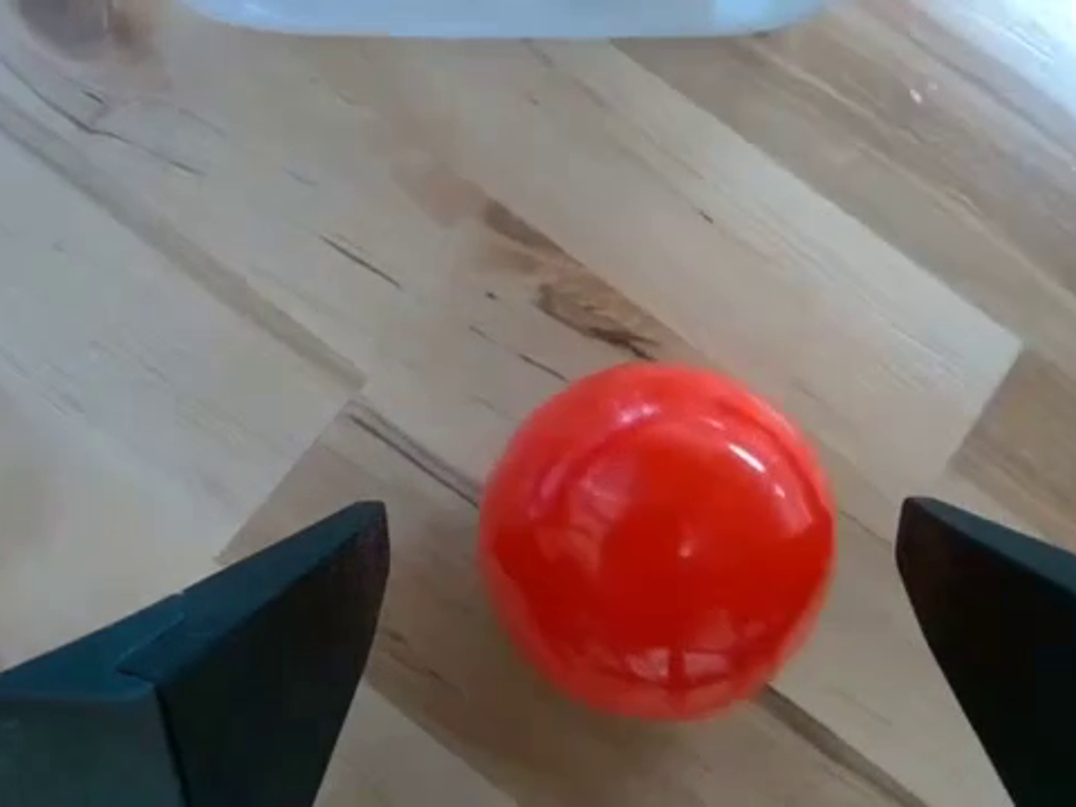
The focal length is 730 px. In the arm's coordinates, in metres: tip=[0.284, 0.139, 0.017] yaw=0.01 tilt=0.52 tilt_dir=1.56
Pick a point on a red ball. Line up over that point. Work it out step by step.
Red ball: pixel (653, 539)
Spot straight below the gripper: (645, 529)
Offset right in the image ≈ 0.000 m
Offset up in the image ≈ -0.001 m
Image right, in the arm's axes = (cos(yaw), sin(yaw)) = (cos(0.01), sin(0.01)) = (1.000, 0.010)
Image up, in the arm's axes = (-sin(yaw), cos(yaw)) = (-0.010, 1.000)
Move = offset right · image right + offset up · image up = 0.000 · (1.000, 0.010) + (-0.001) · (-0.010, 1.000) = (0.000, -0.001) m
Goal = tip + move = (0.284, 0.139) + (0.000, -0.001) = (0.284, 0.138) m
Length of the move = √(0.000² + (-0.001)²) = 0.001 m
Lined up already (within 0.02 m)? 0.001 < 0.02, so yes
